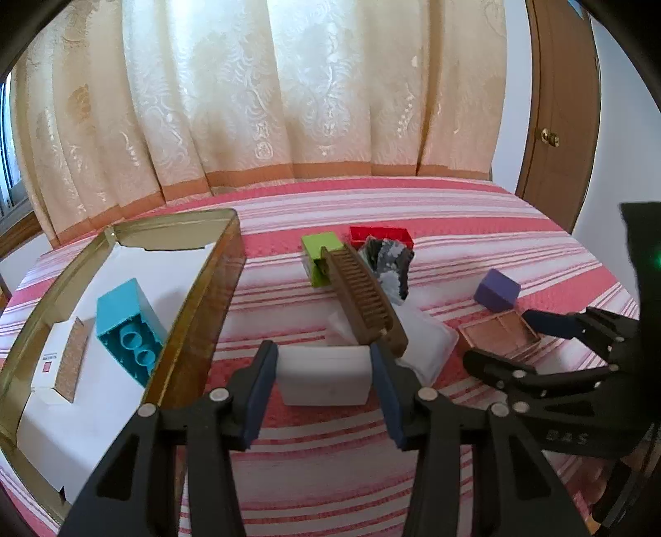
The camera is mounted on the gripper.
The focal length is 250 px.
(1) Assess if the surface at (337, 279) is at a larger distance from the camera than the surface at (234, 375). (Y/N)
Solution: Y
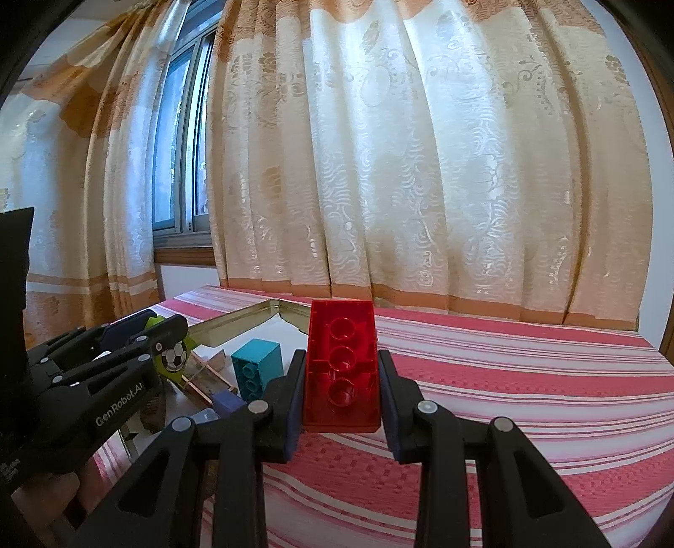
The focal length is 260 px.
(2) Assess if the surface at (407, 380) is at a larger distance from the camera than the surface at (125, 273). (Y/N)
Solution: N
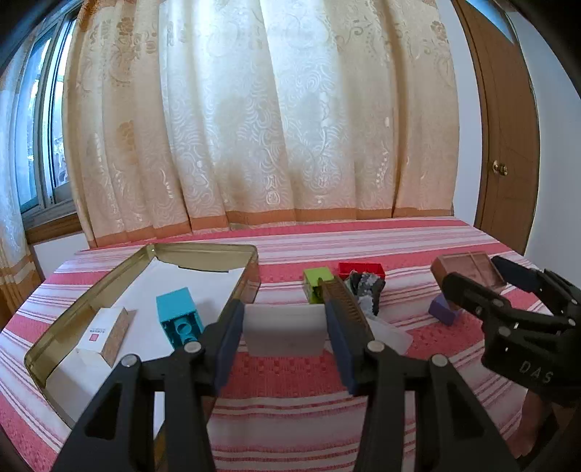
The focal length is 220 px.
(3) Assess if the surface at (220, 284) is at a larger distance from the camera than the surface at (269, 385). (Y/N)
Solution: Y
